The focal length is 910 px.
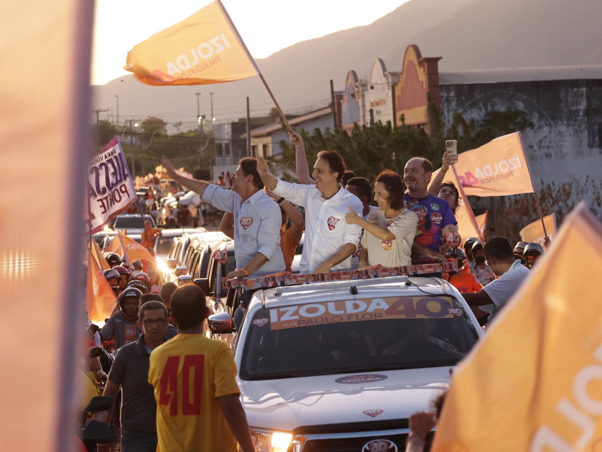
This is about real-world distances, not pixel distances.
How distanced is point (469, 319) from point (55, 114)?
4588 millimetres

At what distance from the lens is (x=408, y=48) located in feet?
116

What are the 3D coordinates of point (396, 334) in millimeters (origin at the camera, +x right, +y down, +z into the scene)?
(613, 695, 5856)

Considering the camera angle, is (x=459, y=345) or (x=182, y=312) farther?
(x=459, y=345)

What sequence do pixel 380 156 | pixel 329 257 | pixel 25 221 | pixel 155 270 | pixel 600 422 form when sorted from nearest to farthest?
pixel 25 221 → pixel 600 422 → pixel 329 257 → pixel 155 270 → pixel 380 156

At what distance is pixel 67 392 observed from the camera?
5.64ft

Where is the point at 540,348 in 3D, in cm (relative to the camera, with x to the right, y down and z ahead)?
(56, 29, 214)

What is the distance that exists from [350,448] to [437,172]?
4661 mm

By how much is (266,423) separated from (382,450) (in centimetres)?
64

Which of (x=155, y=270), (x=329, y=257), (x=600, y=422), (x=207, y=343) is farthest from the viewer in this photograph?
(x=155, y=270)

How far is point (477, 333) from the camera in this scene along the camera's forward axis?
586 centimetres

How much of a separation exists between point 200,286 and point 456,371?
7.04 m

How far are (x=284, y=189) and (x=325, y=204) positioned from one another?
411mm

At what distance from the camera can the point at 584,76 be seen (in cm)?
3542

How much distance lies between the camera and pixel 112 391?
566cm

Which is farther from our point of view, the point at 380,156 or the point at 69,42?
the point at 380,156

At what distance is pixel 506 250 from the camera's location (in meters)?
6.91

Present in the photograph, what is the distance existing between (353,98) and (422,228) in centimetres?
3585

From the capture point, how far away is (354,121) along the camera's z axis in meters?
42.9

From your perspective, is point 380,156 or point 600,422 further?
point 380,156

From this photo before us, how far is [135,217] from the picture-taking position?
31.9m

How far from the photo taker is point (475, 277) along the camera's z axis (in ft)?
35.0

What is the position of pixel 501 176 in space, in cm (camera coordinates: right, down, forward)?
(281, -69, 1276)
